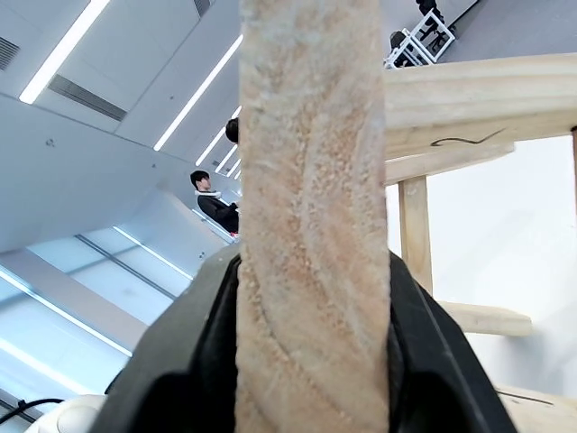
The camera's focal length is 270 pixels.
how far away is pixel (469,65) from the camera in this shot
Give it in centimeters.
Its depth is about 9.1 centimeters.
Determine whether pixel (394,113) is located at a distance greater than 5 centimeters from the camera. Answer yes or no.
yes
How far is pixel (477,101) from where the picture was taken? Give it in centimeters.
The camera is 9.0 centimeters from pixel (477,101).
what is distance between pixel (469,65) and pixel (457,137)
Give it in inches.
About 0.9 inches apart.
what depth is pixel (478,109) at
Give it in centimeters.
I'd say 8.9 centimeters.
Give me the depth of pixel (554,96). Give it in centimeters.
Looks like 9.5 centimeters.
